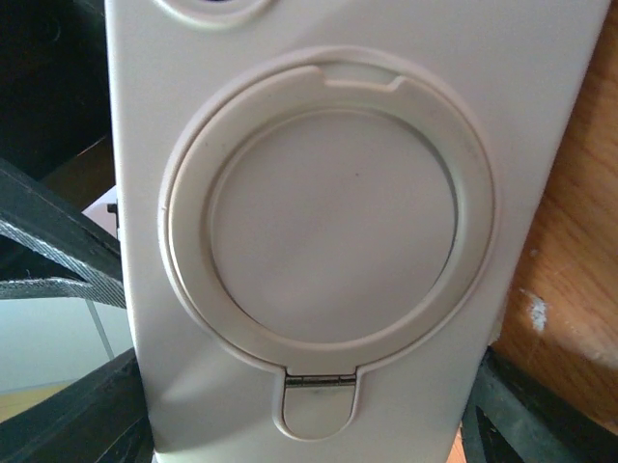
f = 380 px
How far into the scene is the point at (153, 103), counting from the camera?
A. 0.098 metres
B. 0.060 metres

B.

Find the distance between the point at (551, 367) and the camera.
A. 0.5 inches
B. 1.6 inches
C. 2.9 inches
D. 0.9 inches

C.

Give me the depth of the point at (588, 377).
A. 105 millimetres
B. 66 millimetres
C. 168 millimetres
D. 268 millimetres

B.

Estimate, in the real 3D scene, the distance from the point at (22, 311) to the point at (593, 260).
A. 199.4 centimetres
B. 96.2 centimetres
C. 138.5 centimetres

A.

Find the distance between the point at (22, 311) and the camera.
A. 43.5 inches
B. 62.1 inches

B.

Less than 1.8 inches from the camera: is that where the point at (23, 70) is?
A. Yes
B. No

B.

